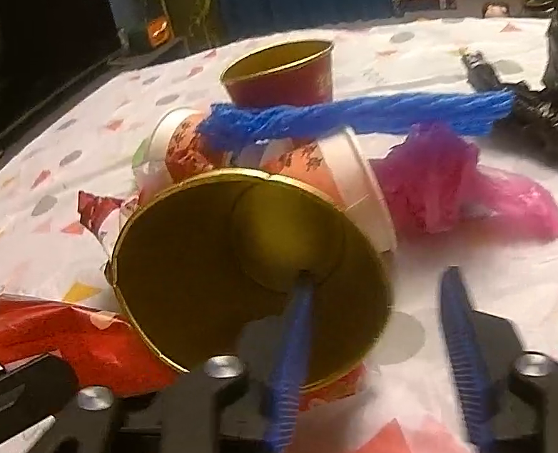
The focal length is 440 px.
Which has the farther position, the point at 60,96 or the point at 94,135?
the point at 60,96

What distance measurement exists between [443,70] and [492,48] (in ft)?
0.28

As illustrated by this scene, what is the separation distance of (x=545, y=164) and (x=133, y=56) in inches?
84.29

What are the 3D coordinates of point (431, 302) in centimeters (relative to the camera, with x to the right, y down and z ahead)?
(7.0, 3.7, 19.6)

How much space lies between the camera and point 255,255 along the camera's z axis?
14.0 centimetres

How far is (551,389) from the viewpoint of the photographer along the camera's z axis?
2.50 inches

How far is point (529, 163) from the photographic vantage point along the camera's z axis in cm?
25.3

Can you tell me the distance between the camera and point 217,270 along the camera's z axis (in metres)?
0.14

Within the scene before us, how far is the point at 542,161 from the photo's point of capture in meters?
0.25

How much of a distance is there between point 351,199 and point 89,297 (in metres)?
0.18

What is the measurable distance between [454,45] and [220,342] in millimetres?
456

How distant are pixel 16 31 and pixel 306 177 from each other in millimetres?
1761

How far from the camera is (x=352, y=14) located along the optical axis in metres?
3.00

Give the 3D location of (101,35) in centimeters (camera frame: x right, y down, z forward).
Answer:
(-89.1, -86.3, 185.5)

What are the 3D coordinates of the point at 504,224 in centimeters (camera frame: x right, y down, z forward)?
(12.3, 0.1, 22.0)

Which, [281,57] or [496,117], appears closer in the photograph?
[496,117]

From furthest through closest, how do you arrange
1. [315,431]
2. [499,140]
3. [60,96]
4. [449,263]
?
1. [60,96]
2. [499,140]
3. [449,263]
4. [315,431]

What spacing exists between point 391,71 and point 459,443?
379 mm

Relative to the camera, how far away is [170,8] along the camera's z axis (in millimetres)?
2196

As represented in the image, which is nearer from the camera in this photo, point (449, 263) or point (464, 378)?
point (464, 378)

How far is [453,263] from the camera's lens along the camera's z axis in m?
0.21

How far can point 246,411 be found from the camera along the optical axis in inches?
2.97

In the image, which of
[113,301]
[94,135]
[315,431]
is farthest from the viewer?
[94,135]
